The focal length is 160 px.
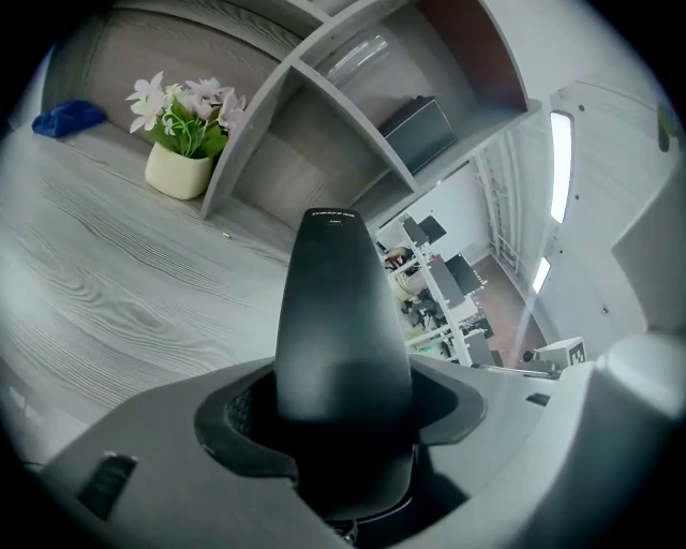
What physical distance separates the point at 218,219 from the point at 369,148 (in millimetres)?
330

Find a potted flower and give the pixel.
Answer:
(184, 139)

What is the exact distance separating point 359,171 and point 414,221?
2929 millimetres

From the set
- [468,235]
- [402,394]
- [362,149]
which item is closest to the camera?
[402,394]

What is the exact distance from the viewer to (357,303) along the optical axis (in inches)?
3.63

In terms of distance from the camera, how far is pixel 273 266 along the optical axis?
301 millimetres

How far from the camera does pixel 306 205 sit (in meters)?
0.37

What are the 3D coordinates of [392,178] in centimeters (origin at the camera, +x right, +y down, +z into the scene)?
(10.2, -19.9, 29.1)

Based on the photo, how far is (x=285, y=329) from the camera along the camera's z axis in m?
0.08

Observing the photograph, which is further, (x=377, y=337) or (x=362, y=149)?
(x=362, y=149)

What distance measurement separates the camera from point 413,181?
221 mm

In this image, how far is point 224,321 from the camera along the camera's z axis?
186mm

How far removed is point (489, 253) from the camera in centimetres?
359.0

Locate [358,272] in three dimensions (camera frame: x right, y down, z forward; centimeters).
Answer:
(1.0, -0.2, 9.9)

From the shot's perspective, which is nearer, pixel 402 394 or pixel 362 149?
pixel 402 394

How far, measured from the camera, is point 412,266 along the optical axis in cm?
260.9

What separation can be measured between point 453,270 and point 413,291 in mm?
843

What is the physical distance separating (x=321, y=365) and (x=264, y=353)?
0.17m
